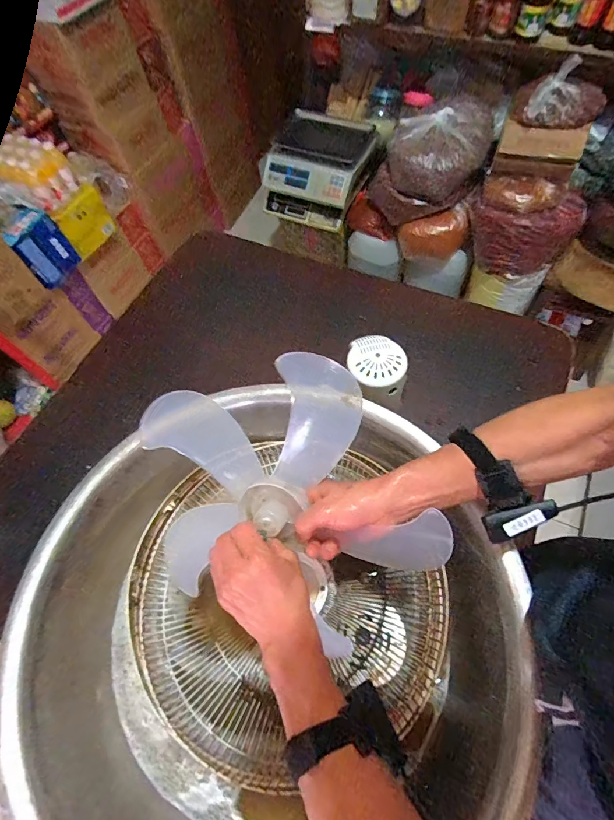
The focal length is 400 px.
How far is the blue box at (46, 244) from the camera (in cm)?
135.6
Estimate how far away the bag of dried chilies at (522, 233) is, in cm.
123.5
